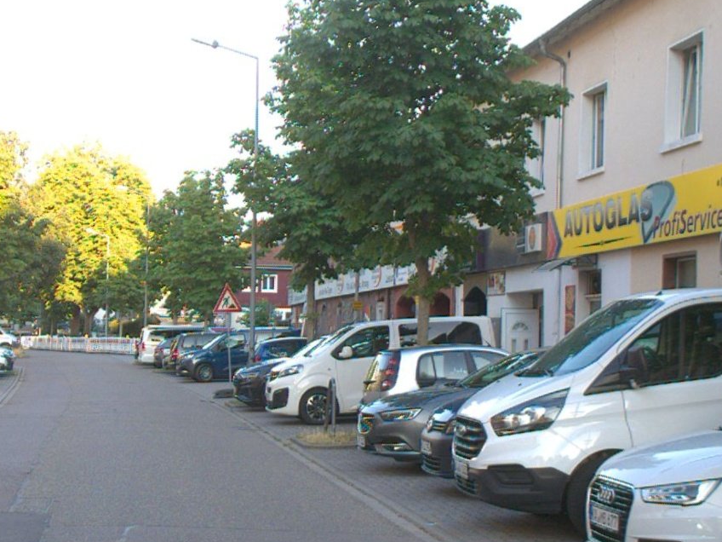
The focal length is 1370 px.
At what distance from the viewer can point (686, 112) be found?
82.3ft

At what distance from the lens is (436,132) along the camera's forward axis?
20.4 m

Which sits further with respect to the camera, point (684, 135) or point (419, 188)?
point (684, 135)

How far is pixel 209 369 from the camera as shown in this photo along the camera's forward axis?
159 feet

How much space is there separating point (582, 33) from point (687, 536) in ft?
72.2

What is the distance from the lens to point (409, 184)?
2023 cm

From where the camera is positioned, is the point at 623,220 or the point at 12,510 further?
the point at 623,220

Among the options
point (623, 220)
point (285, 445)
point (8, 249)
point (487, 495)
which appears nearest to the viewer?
point (487, 495)

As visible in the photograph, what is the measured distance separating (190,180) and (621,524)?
6391cm

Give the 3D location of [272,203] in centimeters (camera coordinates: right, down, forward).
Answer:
(-214, -156, 3337)

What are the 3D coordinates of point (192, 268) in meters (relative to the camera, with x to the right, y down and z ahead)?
(-7.23, -0.09, 58.62)

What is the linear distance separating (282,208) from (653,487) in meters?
24.9

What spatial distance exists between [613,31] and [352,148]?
29.5 feet

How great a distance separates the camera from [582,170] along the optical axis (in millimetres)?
29378

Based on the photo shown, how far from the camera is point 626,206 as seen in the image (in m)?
26.3

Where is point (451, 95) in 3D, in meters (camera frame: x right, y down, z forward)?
(1.38, -2.56, 21.50)

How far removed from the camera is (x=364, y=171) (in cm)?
2254

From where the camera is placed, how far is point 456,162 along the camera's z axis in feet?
71.9

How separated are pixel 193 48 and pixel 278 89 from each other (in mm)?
2329

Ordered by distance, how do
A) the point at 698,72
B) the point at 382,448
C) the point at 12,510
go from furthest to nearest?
the point at 698,72 → the point at 382,448 → the point at 12,510

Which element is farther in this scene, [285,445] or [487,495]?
[285,445]

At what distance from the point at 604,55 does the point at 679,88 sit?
346cm

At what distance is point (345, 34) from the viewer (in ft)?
67.1
